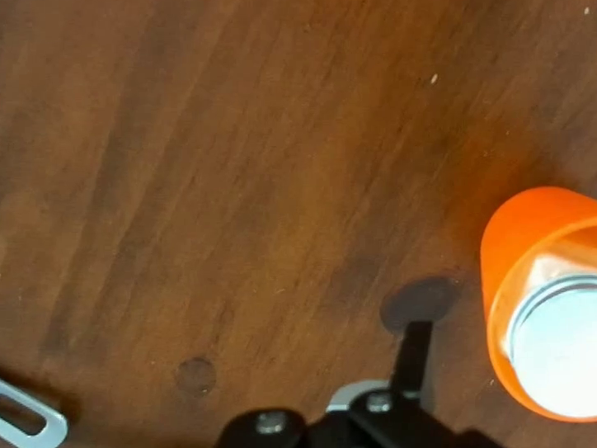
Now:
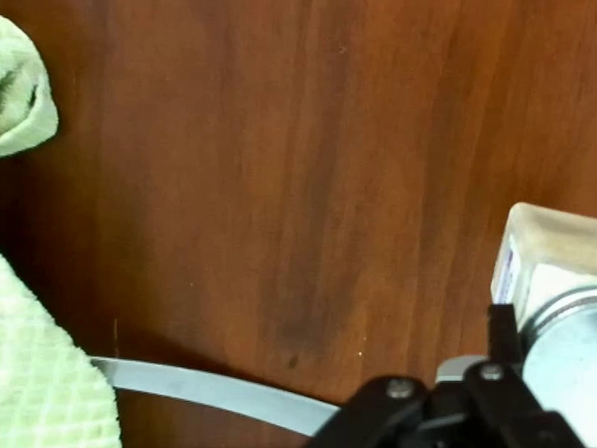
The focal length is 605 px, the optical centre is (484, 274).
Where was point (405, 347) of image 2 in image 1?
[50, 301]
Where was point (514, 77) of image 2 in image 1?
[254, 30]
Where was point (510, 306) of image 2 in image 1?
moved
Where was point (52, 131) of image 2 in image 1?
out of view
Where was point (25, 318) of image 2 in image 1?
out of view
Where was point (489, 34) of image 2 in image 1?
out of view
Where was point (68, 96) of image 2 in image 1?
out of view
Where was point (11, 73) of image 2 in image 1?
out of view
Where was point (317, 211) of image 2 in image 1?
out of view
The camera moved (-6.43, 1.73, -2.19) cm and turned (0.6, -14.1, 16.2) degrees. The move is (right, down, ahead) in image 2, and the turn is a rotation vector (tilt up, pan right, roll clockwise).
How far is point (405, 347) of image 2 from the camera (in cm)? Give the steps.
In image 1: (50, 301)
Lens distortion: small
Corrected for the turn = (50, 301) rotated by (-0.6, 14.1, -16.2) degrees = (264, 390)
Parallax in x = 264 − 405 = -141 px
Pixels from centre = 264 − 484 = -220 px
Depth = (focal length × move right − pixels from centre × move ahead) / parallax = (605 × (-6.43) − (-220) × (-2.19)) / (-141) = (-3890.15 − 481.8) / (-141) = -4371.95 / (-141) = 31.0 cm
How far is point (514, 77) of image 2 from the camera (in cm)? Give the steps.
In image 1: (254, 30)
Lens distortion: small
Corrected for the turn = (254, 30) rotated by (-0.6, 14.1, -16.2) degrees = (359, 102)
Parallax in x = 359 − 514 = -155 px
Pixels from centre = 359 − 484 = -125 px
Depth = (focal length × move right − pixels from centre × move ahead) / parallax = (605 × (-6.43) − (-125) × (-2.19)) / (-155) = (-3890.15 − 273.75) / (-155) = -4163.9 / (-155) = 26.9 cm
